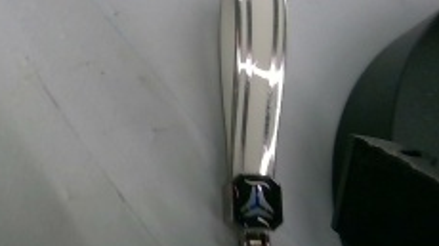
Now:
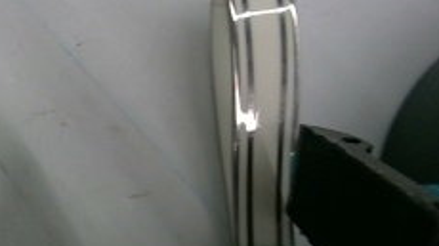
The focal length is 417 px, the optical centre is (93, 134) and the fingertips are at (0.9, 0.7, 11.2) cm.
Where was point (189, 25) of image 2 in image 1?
[203, 4]
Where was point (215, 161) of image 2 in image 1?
[217, 106]
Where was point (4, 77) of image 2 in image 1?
[57, 34]
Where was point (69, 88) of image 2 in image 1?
[107, 46]
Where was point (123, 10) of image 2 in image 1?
out of view
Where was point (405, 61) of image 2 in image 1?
[368, 43]
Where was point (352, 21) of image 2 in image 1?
[329, 9]
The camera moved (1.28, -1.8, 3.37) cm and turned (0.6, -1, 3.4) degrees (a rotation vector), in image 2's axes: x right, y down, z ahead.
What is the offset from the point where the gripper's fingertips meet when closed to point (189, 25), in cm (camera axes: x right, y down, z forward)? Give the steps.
Match in image 1: (203, 4)
Lens distortion: small, but the parallax is too slight for a reliable depth
Depth ≈ 12.3 cm
Right of the camera = (x - centre x) · depth / focal length = (189 - 93) · 12.3 / 417 = 2.8 cm
Down from the camera = (y - centre y) · depth / focal length = (25 - 134) · 12.3 / 417 = -3.2 cm
Offset = (right, down, depth) - fingertips = (2.8, -3.2, 12.3) - (0.9, 0.7, 11.2) = (1.9, -3.9, 1.1) cm
Between the fingers? no
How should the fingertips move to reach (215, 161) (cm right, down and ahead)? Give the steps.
Match in image 1: (217, 106)
Lens distortion: small
Without the rotation = (217, 106) rotated by (-0.6, 1, -3.4) degrees = (223, 103)
Disparity in y = 103 - 161 = -58 px
Pixels from centre = 103 - 134 = -31 px
Depth = (focal length · move down - pixels from centre · move ahead) / disparity = (417 · (-1.8) - (-31) · 3.37) / (-58) = (-750.6 - (-104.47)) / (-58) = -646.13 / (-58) = 11.1 cm
Right of the camera = (x - centre x) · depth / focal length = (215 - 93) · 11.1 / 417 = 3.2 cm
Down from the camera = (y - centre y) · depth / focal length = (161 - 134) · 11.1 / 417 = 0.7 cm
Offset = (right, down, depth) - fingertips = (3.2, 0.7, 11.1) - (0.9, 0.7, 11.2) = (2.3, 0.0, -0.1) cm
Between the fingers? maybe
